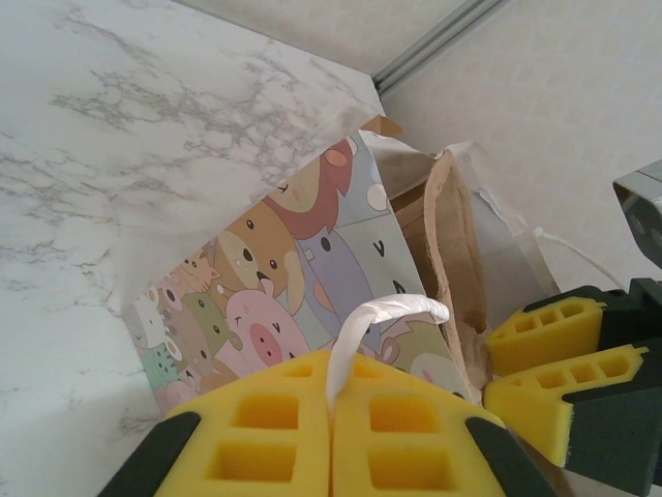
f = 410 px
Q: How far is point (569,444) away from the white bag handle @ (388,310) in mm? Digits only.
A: 136
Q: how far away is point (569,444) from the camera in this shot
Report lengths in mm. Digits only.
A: 164
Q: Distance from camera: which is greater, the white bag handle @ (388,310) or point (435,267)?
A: point (435,267)
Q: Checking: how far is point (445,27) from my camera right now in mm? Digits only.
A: 725
